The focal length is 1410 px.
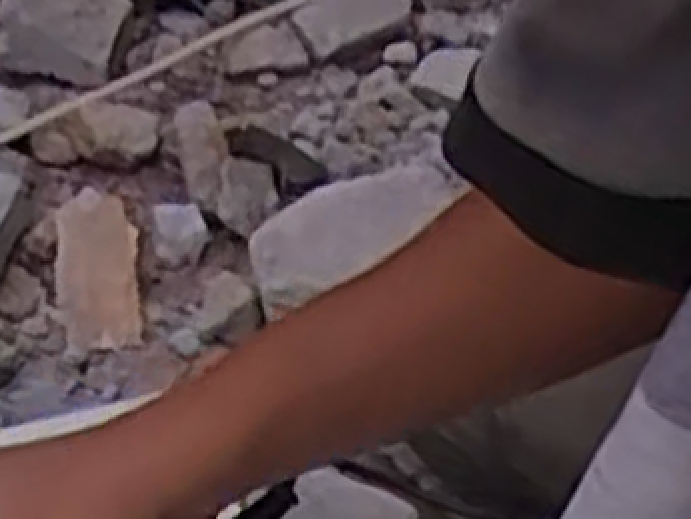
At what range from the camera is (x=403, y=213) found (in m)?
0.991

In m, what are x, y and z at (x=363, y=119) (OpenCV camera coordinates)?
(0.014, -0.116, 1.168)

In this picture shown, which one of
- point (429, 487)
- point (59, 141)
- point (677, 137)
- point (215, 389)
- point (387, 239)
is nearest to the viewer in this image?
point (677, 137)

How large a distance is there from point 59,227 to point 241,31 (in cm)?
28.8

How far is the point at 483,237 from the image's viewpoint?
0.505 metres

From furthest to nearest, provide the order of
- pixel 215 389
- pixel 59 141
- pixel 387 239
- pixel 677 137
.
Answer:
1. pixel 59 141
2. pixel 387 239
3. pixel 215 389
4. pixel 677 137

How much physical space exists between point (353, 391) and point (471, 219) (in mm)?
75

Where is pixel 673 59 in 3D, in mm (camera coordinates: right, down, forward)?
(58, -35, 254)

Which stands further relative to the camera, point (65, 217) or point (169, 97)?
point (169, 97)

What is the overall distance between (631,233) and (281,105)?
934 millimetres

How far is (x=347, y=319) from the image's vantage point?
0.512m

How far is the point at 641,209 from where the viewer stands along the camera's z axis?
26.7cm

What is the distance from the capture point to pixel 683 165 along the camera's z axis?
26.1 cm

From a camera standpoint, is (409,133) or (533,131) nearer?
(533,131)

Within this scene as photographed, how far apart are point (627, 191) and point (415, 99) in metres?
0.931

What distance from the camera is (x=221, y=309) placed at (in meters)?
0.993

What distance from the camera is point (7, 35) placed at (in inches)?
47.06

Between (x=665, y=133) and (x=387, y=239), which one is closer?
(x=665, y=133)

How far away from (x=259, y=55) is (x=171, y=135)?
0.428 ft

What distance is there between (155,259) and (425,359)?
0.565 metres

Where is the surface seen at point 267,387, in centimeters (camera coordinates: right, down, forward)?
(-2.8, 4.6, 50.6)

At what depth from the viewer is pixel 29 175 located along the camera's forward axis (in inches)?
44.00

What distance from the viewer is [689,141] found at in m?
0.259
